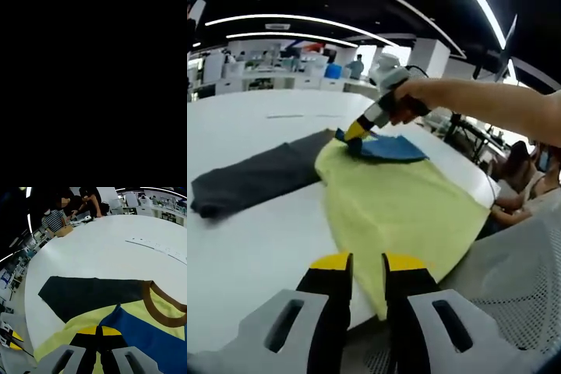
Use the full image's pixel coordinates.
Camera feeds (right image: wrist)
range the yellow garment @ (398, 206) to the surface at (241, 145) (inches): 14.4
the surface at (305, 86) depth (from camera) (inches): 74.7
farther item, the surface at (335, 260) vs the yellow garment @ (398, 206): yellow garment @ (398, 206)
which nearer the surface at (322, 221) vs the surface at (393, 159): surface at (322, 221)
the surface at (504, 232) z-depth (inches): 7.6
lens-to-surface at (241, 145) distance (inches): 10.9
